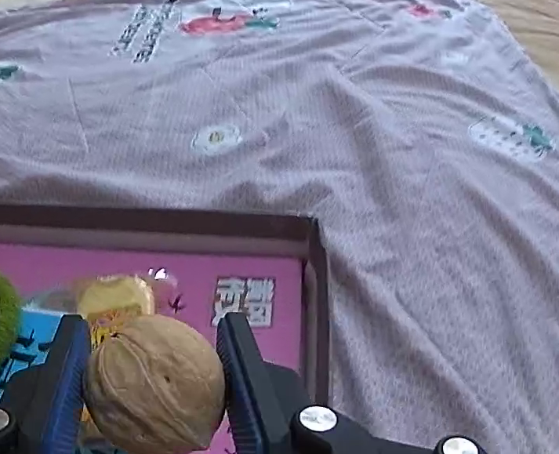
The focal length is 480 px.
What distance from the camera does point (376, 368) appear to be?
0.22 meters

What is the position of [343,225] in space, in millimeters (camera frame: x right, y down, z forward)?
(39, -1, 287)

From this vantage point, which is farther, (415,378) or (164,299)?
(164,299)

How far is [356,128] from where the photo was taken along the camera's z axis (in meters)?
0.35

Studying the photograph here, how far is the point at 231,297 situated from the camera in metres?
0.25

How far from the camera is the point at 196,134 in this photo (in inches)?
13.64

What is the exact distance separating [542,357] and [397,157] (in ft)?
0.54

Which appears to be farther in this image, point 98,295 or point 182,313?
point 182,313

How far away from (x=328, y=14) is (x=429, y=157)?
0.31 m

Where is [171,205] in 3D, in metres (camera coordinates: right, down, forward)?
(-0.066, -0.013, 0.291)

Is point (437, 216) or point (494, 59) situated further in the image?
point (494, 59)

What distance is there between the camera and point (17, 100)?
39.0cm

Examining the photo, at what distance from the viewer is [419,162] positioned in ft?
1.08

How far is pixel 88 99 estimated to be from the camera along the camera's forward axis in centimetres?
38.4

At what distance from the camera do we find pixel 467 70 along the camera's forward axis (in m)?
0.44

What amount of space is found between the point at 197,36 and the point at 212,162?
0.795 feet

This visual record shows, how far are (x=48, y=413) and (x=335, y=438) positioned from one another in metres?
0.05
